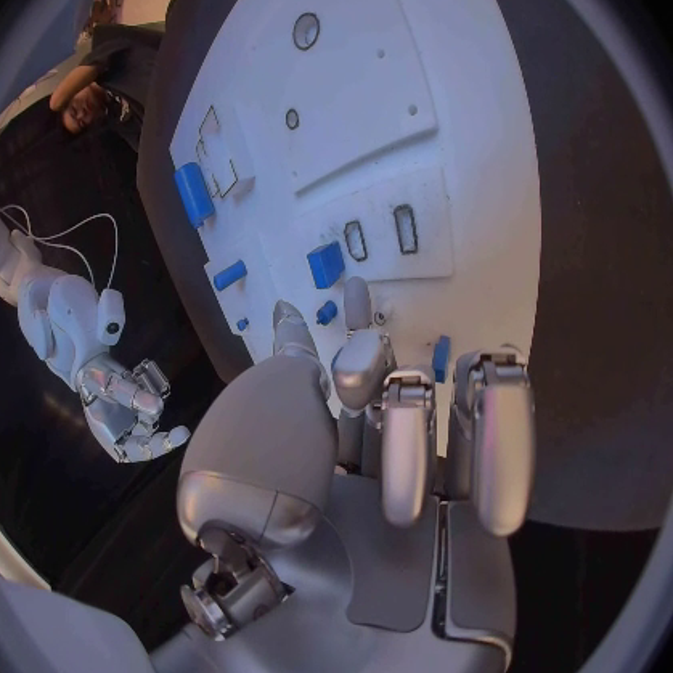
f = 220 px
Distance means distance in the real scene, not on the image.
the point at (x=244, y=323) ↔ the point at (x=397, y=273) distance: 21.6 centimetres
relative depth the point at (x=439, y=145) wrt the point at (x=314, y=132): -2.7 centimetres
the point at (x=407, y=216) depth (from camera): 11.9 centimetres
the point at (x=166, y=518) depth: 50.8 centimetres
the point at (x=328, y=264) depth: 14.6 centimetres
